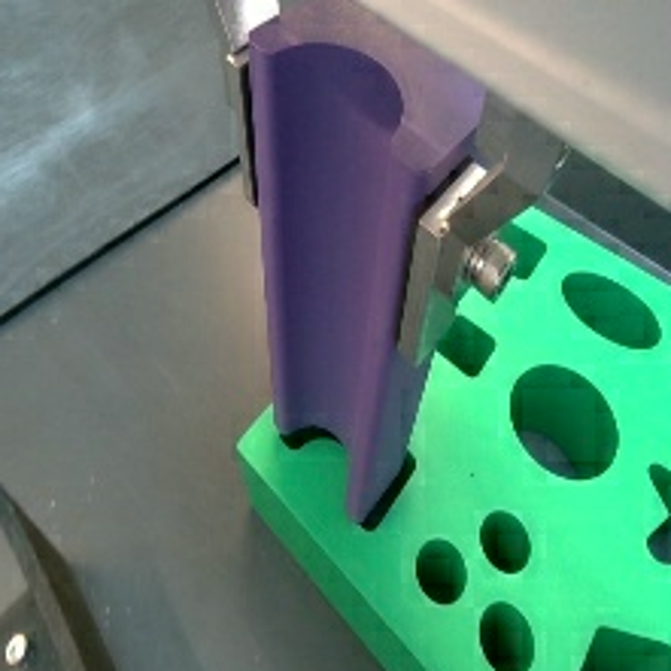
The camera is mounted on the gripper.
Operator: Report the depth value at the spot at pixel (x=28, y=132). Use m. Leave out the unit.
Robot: 0.359
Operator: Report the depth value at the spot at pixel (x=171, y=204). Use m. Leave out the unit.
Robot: 0.409
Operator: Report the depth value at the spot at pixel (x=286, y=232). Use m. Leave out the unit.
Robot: 0.158
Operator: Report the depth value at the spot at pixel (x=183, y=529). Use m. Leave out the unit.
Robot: 0.268
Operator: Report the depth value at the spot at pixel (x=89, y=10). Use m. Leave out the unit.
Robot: 0.387
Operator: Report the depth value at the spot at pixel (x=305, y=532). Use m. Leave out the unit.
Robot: 0.221
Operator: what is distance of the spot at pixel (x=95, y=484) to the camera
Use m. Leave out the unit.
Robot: 0.282
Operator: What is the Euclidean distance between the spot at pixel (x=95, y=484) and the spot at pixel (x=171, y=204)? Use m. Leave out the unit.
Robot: 0.200
